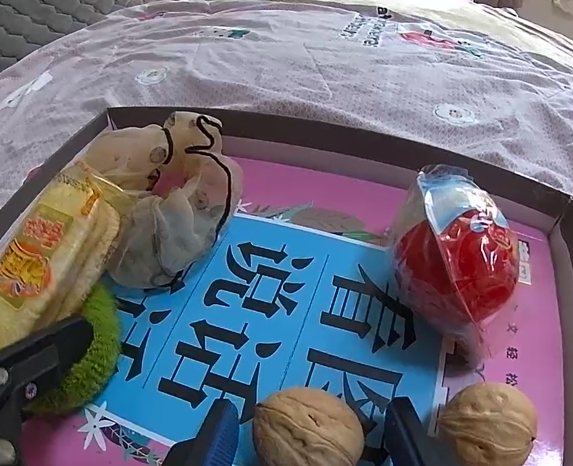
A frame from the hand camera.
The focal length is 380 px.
Can you measure the point at x=188, y=151 to the bed at x=379, y=64? -> 24.2 cm
Guess how far the pink-and-blue book at x=294, y=311 is from the lens. -> 15.3 cm
What is the distance between the pink-and-blue book at x=294, y=311 and the red wrapped ball at x=453, y=265, measured point to point? -> 6.9 cm
Depth reading at the bed at x=379, y=64? -> 33.5 cm
From this vantage point, how far off is the red wrapped ball at x=453, y=265? -> 11.2 cm
Camera distance of the point at x=382, y=331? -> 14.6 cm
